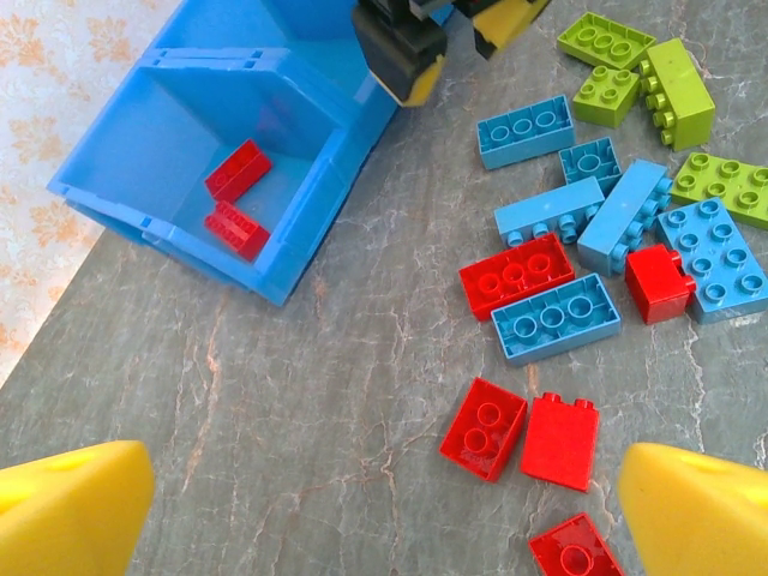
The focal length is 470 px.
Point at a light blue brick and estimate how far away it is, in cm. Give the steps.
Position in the image: (732, 282)
Endpoints: (689, 206), (737, 316)
Span in the image = √((737 − 689)² + (316 − 206)²) = 120 px
True span ≈ 6.5 cm
Distance from the camera = focal length × true span ÷ span in the image = 470 × 6.5 ÷ 120 = 25.5 cm
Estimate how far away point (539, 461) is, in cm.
23.3
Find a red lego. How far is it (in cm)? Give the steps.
Position in the image: (484, 432)
Endpoints: (466, 468), (505, 390)
Span in the image = √((505 − 466)² + (468 − 390)²) = 87 px
True span ≈ 4.8 cm
Distance from the camera = focal length × true span ÷ span in the image = 470 × 4.8 ÷ 87 = 25.9 cm
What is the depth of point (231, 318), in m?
0.409
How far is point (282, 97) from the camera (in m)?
0.363
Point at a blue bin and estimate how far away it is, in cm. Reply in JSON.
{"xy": [270, 72], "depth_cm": 33.7}
